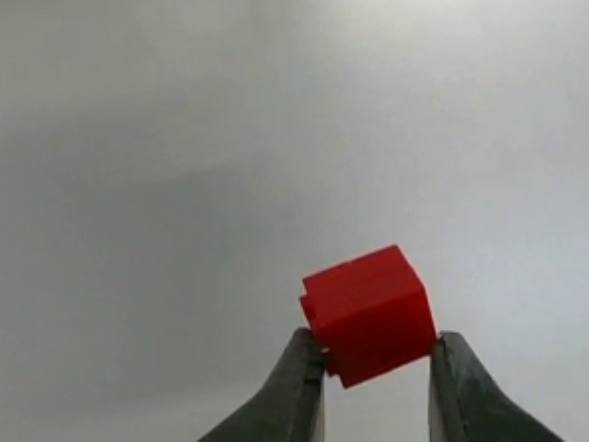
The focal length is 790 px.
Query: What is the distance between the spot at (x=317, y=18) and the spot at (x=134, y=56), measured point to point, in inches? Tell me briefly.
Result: The distance is about 2.2 inches.
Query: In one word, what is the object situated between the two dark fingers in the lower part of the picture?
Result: Block
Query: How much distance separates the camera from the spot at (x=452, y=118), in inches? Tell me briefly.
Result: Somewhere near 9.6 inches.
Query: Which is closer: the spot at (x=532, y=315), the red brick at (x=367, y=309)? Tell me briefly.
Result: The red brick at (x=367, y=309), I think.
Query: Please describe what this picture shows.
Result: A red block is held between the two dark fingers of a gripper in front of a plain grey surface.
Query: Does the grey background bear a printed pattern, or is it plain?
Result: The grey background is plain, with only soft variations of light and shadow.
